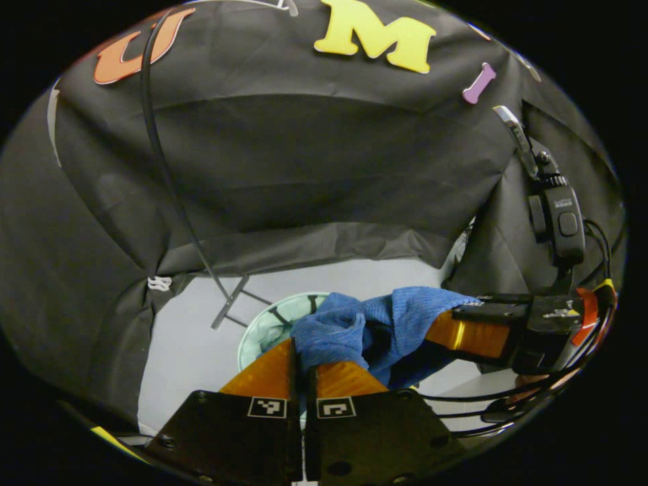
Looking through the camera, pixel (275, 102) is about 17.4 inches away.
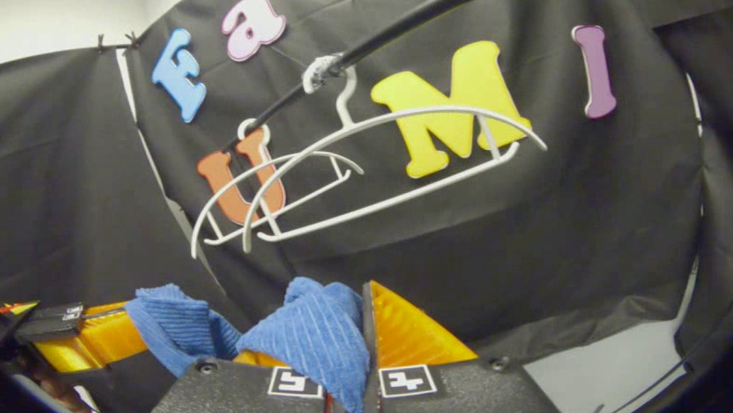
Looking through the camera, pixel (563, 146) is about 27.7 inches away.
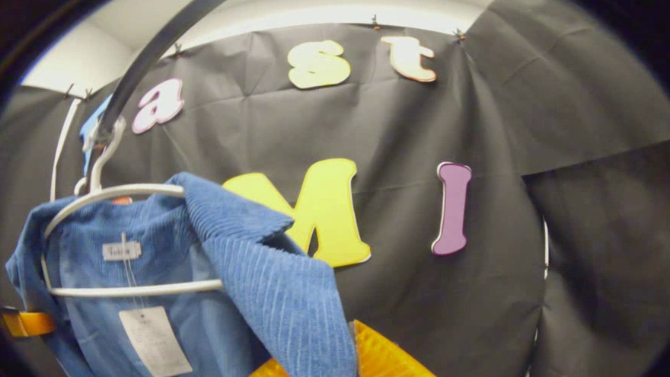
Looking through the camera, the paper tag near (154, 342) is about 5.4 inches away.
